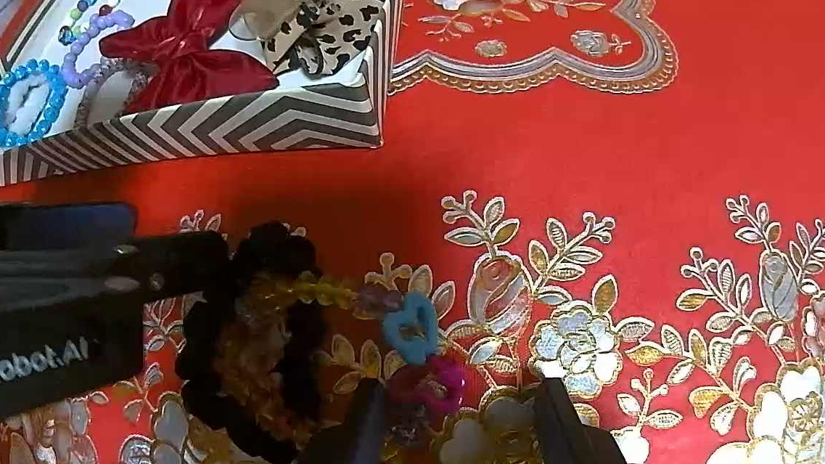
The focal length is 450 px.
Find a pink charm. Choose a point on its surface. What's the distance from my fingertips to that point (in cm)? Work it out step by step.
Where the fingertips would meet: pixel (456, 399), depth ≈ 12.9 cm
Pink charm: pixel (434, 384), depth ≈ 12.9 cm
Forward = object depth - fingertip depth = 12.9 - 12.9 = 0.0 cm
Right of the fingertips ≈ -0.7 cm
Down from the fingertips ≈ -0.5 cm
Straight-line distance = √(forward² + right² + down²) = √(0.0² + (-0.7)² + (-0.5)²) = 0.9 cm
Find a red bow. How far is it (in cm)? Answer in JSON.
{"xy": [176, 40], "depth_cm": 15.5}
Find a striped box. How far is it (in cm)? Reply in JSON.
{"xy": [321, 115], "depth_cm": 12.9}
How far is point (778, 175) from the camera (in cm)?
14.2
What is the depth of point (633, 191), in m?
0.143
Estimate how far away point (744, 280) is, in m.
0.132
